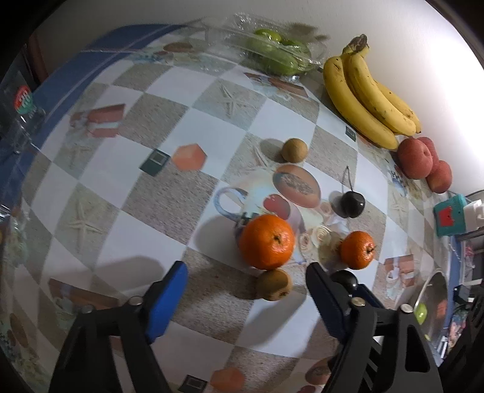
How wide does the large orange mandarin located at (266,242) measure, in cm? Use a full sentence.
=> The breadth of the large orange mandarin located at (266,242) is about 3.8 centimeters.
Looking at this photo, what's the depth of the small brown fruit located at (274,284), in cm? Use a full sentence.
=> The estimated depth of the small brown fruit located at (274,284) from the camera is 12.3 centimeters.
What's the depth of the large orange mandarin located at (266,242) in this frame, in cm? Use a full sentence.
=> The large orange mandarin located at (266,242) has a depth from the camera of 11.9 centimeters.
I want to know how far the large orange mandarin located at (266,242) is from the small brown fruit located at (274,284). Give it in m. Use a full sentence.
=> The small brown fruit located at (274,284) lies at a distance from the large orange mandarin located at (266,242) of about 0.033 meters.
